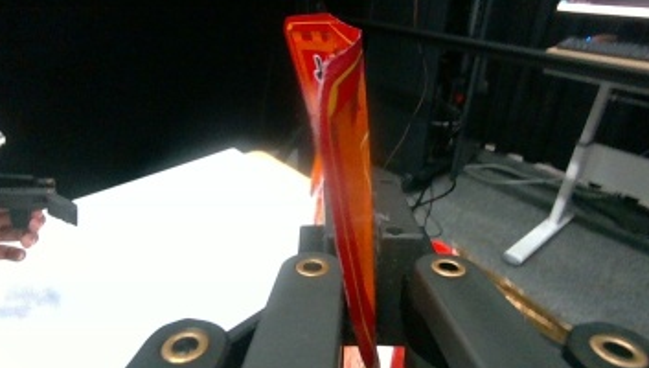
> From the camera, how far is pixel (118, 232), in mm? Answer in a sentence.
The z-distance from the camera to pixel (118, 232) is 612mm.
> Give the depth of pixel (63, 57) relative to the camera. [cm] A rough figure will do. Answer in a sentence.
The estimated depth of pixel (63, 57) from the camera is 114cm.
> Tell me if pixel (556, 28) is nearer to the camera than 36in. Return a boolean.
False
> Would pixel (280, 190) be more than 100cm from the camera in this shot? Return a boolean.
False
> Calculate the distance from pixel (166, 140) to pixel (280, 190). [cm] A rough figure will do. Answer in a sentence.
A straight line from pixel (166, 140) to pixel (280, 190) would be 91cm long.
